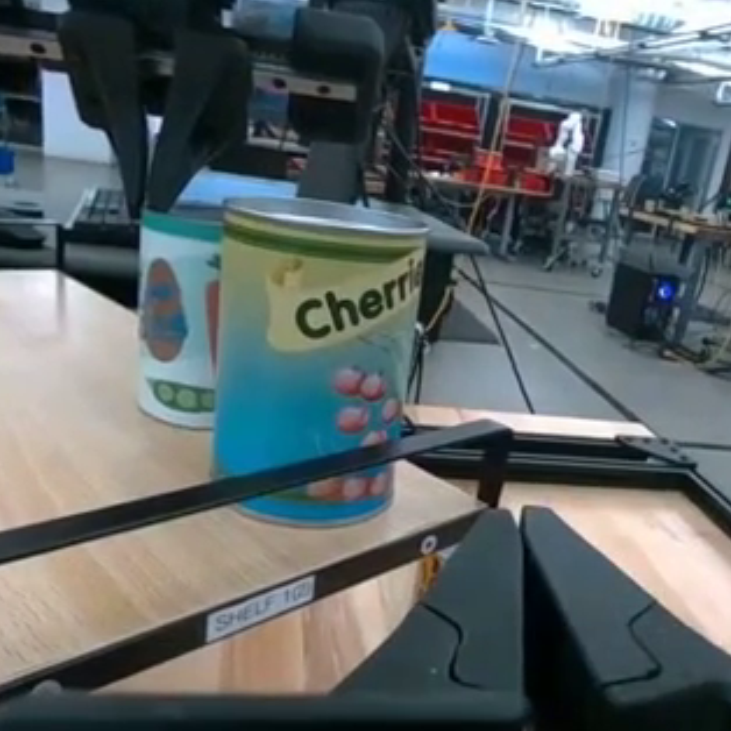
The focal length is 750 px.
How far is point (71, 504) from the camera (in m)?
0.244
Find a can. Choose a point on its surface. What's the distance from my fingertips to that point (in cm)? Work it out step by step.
Where the fingertips would meet: at (514, 542), depth: about 10.9 cm
Can: at (178, 236), depth: about 29.2 cm
Ahead = object depth - fingertip depth = 29.2 - 10.9 = 18.3 cm
Right of the fingertips: about -11.3 cm
Down from the fingertips: about -8.8 cm
Straight-line distance = sqrt(ahead^2 + right^2 + down^2) = sqrt(18.3^2 + (-11.3)^2 + (-8.8)^2) = 23.2 cm
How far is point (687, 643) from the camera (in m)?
0.066
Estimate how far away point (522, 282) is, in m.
5.374
